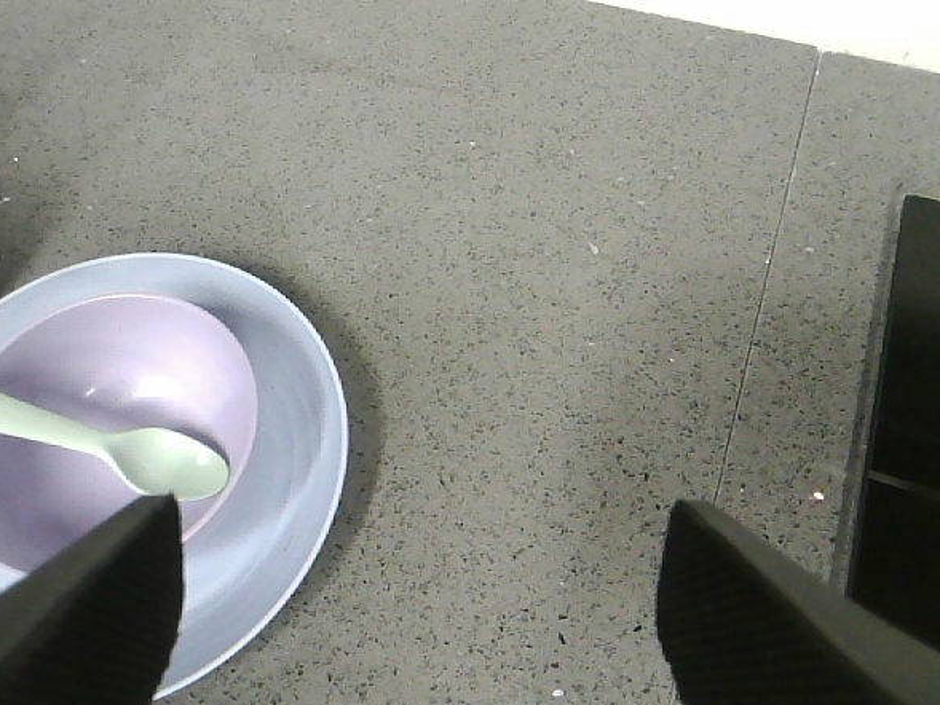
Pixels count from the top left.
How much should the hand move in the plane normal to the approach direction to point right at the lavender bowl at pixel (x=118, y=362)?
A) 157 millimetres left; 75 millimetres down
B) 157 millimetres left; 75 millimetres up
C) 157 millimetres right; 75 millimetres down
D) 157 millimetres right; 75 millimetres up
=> A
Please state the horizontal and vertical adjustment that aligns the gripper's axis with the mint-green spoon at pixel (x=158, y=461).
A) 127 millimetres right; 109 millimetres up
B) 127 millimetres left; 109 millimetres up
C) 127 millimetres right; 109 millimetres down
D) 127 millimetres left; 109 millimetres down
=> D
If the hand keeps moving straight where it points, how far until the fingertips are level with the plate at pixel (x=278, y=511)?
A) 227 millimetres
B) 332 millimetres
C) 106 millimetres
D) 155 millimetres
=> A
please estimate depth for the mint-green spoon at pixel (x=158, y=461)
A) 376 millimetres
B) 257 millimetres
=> A
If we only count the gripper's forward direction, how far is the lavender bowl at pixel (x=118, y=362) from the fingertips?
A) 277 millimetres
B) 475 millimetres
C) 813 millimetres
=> A
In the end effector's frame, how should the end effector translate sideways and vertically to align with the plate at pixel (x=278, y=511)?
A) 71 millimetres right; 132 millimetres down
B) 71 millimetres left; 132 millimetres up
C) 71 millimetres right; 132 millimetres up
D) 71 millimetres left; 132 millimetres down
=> D
